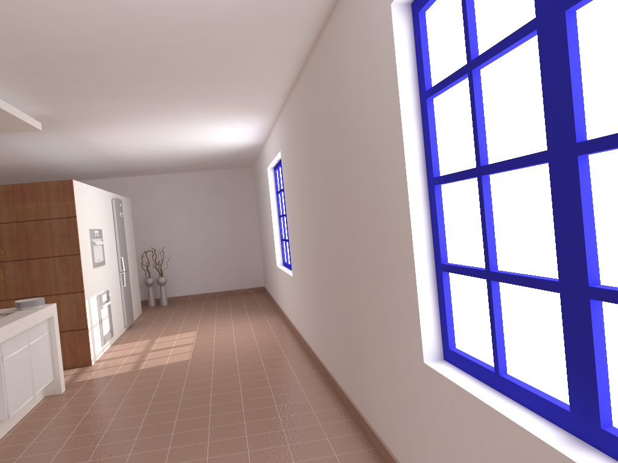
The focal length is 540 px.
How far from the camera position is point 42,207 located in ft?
18.5

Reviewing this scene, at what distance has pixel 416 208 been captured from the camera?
2.14m

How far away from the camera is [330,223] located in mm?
3694

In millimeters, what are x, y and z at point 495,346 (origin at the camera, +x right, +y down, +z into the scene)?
(602, 372, 1730)

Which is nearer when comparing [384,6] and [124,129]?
[384,6]

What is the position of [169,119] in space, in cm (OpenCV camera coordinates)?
(-143, -115, 549)

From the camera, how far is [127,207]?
895 centimetres

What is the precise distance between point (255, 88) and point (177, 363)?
2.87 m

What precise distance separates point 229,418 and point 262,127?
12.3 feet

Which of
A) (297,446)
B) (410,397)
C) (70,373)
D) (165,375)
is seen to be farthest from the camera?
(70,373)

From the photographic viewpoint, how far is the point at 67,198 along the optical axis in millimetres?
5675

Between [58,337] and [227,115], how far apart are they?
2.70m

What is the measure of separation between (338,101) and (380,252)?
1034 millimetres

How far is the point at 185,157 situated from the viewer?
8336mm

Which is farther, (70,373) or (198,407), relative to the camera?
(70,373)

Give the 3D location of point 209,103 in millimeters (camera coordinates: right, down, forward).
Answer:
(-927, -1192, 5000)

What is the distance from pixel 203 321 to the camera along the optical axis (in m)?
7.90

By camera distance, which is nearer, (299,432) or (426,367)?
(426,367)

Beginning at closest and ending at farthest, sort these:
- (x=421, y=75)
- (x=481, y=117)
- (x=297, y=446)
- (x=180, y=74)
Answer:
1. (x=481, y=117)
2. (x=421, y=75)
3. (x=297, y=446)
4. (x=180, y=74)

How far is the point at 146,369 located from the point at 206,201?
560 centimetres

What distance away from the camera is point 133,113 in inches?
201

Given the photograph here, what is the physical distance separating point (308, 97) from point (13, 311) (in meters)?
3.04

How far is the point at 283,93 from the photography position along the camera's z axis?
4878 mm
